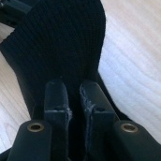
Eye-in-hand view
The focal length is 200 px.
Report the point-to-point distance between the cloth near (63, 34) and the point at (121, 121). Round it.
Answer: The direct distance between the cloth near (63, 34) and the point at (121, 121) works out to 0.05 metres.
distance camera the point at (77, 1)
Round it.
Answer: Looking through the camera, the point at (77, 1) is about 0.10 metres away.
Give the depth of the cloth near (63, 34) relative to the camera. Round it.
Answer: The distance from the camera to the cloth near (63, 34) is 0.11 metres.
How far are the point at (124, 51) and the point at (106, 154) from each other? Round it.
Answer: In the real scene, the point at (124, 51) and the point at (106, 154) are separated by 0.14 metres, point to point.
